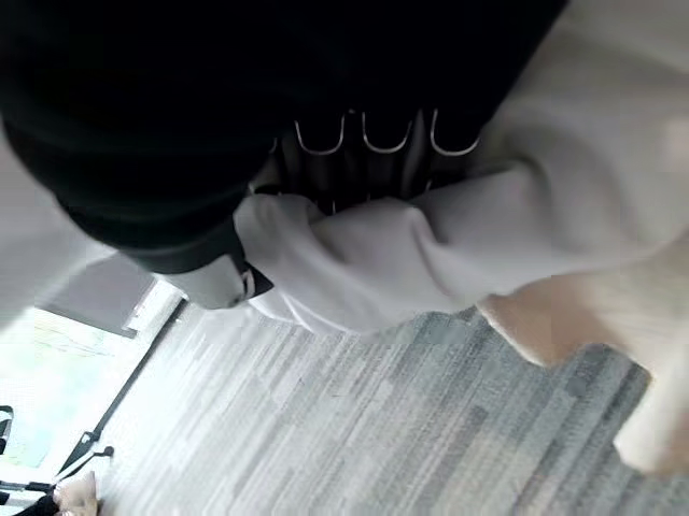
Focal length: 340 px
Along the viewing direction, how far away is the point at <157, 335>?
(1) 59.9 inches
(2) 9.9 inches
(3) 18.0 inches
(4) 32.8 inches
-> (1) 59.9 inches
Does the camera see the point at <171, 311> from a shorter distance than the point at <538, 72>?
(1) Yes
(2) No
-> (2) No
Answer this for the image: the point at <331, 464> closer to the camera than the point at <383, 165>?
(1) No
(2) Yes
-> (1) No
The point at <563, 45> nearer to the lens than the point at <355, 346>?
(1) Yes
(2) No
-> (1) Yes
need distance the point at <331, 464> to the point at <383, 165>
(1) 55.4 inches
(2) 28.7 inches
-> (2) 28.7 inches
